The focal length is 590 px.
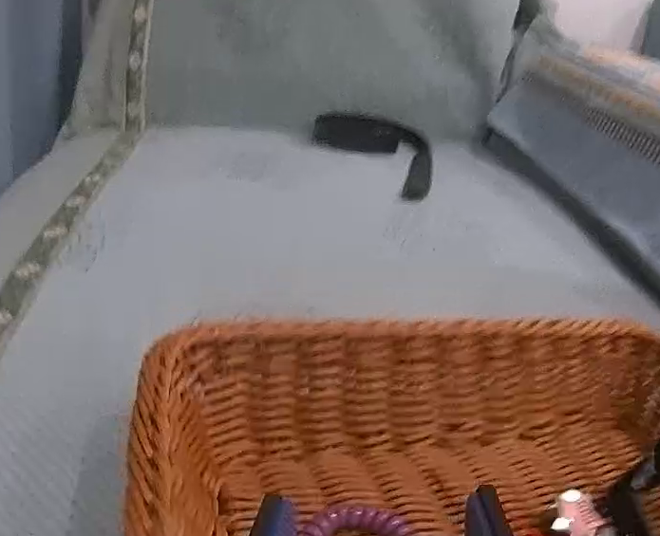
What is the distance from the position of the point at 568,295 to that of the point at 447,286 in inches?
4.78

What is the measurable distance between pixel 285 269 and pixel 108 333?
158 mm

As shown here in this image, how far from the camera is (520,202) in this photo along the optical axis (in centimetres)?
74.8

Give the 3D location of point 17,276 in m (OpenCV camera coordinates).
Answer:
(-0.258, -0.002, 0.435)

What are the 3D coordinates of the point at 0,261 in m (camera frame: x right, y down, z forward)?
(-0.295, -0.017, 0.466)

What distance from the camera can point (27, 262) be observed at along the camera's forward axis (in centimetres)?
46.1

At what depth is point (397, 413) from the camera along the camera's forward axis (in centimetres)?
27.7

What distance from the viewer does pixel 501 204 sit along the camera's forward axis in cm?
72.1

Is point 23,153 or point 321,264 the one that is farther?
point 23,153

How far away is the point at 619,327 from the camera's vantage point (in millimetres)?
303

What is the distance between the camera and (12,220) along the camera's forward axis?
1.820ft

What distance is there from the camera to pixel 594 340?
299mm

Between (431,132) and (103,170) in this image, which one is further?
(431,132)

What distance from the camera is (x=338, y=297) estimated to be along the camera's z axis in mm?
436

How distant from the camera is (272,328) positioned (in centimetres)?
26.5

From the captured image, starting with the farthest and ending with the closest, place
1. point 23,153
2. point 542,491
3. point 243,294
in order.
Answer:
point 23,153
point 243,294
point 542,491

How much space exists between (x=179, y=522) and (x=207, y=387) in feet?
0.272

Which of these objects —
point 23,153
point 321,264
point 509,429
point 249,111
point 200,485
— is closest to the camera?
point 200,485

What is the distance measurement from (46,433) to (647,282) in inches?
22.94

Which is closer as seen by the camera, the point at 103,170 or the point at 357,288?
the point at 357,288

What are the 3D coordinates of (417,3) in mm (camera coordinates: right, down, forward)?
(145, -483, 971)

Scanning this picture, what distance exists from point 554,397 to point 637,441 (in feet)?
0.197

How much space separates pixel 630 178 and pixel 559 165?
0.529 ft
